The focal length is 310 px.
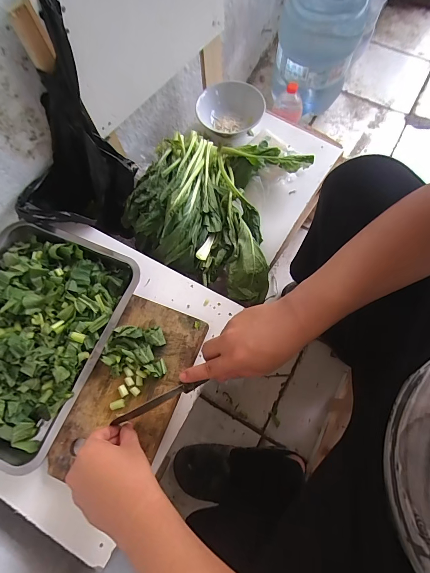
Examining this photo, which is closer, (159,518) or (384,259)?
(159,518)

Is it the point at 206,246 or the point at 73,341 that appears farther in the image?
the point at 206,246

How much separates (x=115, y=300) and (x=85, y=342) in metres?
0.085

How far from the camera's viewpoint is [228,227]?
2.034ft

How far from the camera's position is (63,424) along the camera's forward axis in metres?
0.449

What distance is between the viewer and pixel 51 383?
449 mm

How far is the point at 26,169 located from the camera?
1.669ft

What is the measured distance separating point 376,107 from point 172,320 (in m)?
1.085

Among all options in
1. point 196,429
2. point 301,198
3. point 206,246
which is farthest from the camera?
point 196,429

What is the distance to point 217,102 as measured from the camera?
27.96 inches

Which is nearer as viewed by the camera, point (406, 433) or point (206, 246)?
point (406, 433)

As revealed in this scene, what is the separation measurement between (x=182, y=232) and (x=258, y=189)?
19.9 centimetres

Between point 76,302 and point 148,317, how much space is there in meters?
0.111

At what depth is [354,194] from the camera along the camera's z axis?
1.871 feet

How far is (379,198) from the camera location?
57.5cm

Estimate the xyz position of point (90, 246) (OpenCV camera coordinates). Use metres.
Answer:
(-0.210, -0.068, 0.520)

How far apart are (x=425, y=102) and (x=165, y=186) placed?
98.0 centimetres

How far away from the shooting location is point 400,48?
1.165 meters

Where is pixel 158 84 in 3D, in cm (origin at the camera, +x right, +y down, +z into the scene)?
(-15.3, -54.9, 83.5)

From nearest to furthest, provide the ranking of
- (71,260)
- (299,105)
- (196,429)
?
1. (71,260)
2. (196,429)
3. (299,105)

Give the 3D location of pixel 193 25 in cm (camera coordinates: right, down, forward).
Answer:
(-4.4, -53.7, 63.1)

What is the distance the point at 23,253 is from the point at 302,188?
56.0cm

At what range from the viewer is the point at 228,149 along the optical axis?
26.23 inches
